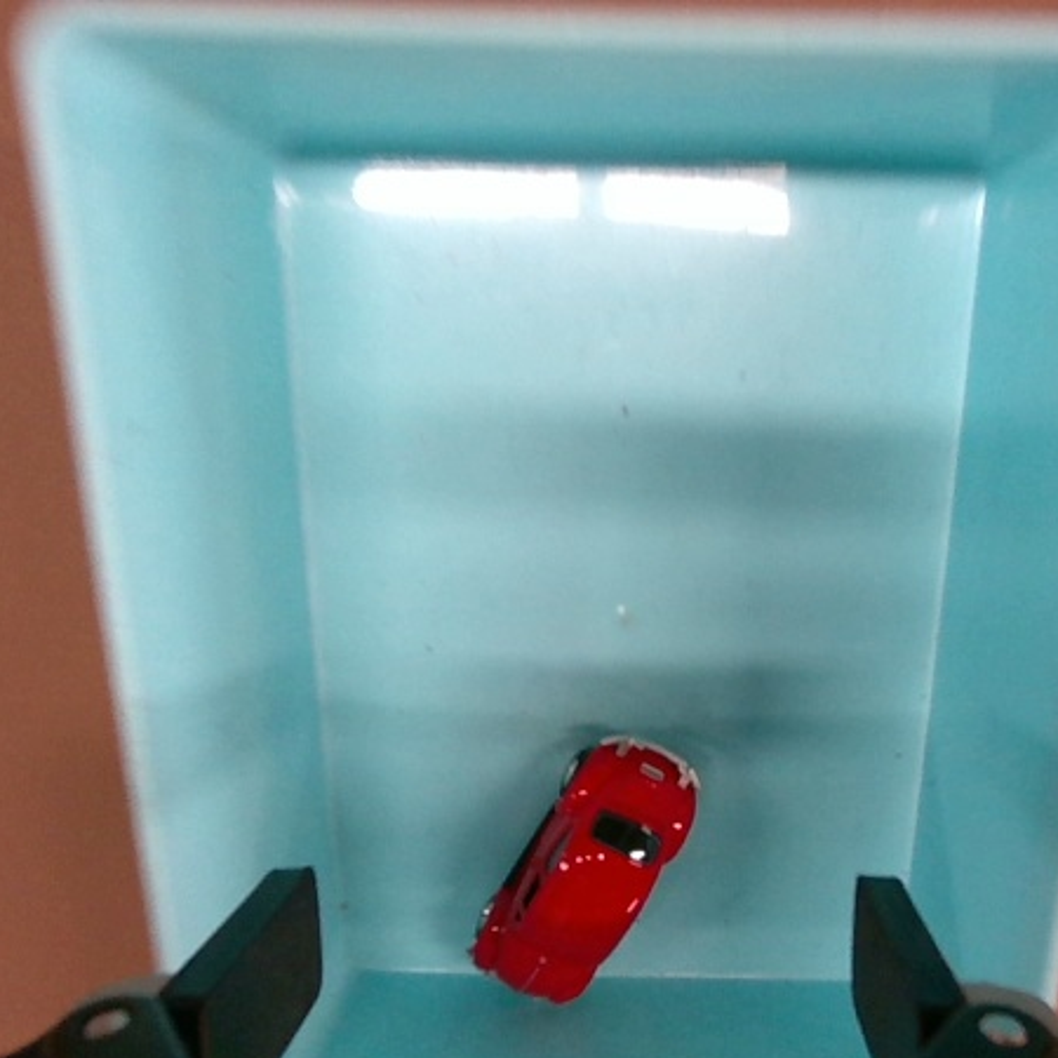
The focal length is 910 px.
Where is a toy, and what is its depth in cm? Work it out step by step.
Location: (591, 866)
Opposite edges: (516, 989), (662, 750)
Apparent span = √((662 − 516)² + (989 − 750)²) = 280 px
True span ≈ 10.0 cm
Depth = focal length × true span ÷ apparent span = 910 × 10.0 ÷ 280 = 32.5 cm
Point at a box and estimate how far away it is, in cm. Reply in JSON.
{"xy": [191, 516], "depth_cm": 25.1}
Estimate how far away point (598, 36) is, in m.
0.188
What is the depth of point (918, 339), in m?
0.300
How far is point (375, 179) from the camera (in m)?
0.286
